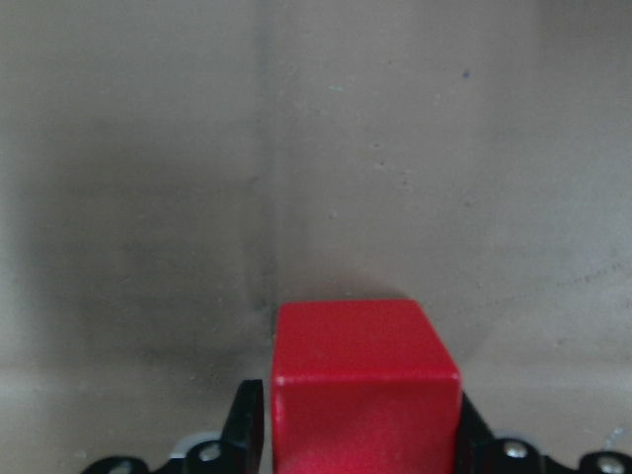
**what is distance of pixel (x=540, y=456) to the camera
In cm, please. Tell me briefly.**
Pixel (x=540, y=456) has a depth from the camera of 11 cm.

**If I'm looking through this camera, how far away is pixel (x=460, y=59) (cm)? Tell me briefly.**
Pixel (x=460, y=59) lies at roughly 15 cm from the camera.

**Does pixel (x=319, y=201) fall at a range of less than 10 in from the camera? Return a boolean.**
true

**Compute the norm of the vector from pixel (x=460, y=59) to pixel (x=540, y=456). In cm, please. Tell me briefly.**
The real-world distance between pixel (x=460, y=59) and pixel (x=540, y=456) is approximately 12 cm.

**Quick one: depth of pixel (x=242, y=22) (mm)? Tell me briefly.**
Measured from the camera, pixel (x=242, y=22) is 144 mm away.

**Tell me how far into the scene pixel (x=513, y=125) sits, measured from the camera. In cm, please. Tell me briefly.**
Along the camera's viewing axis, pixel (x=513, y=125) is 15 cm out.

